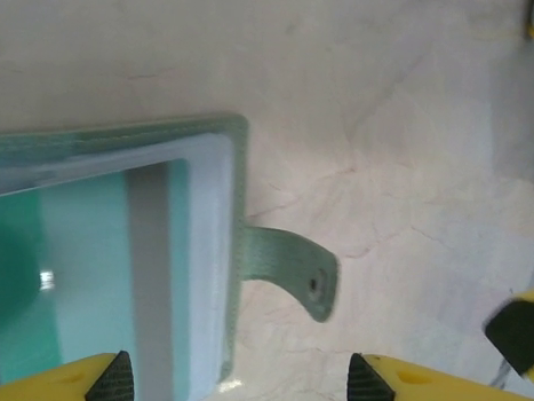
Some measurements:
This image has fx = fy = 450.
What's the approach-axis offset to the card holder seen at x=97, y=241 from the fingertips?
Roughly 3.0 cm.
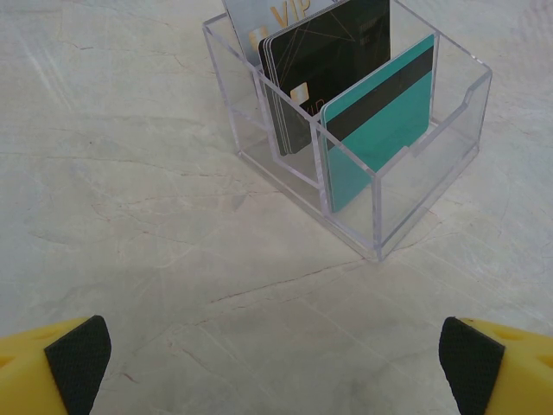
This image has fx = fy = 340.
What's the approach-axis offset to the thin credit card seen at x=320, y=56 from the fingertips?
Roughly 10.0 cm.
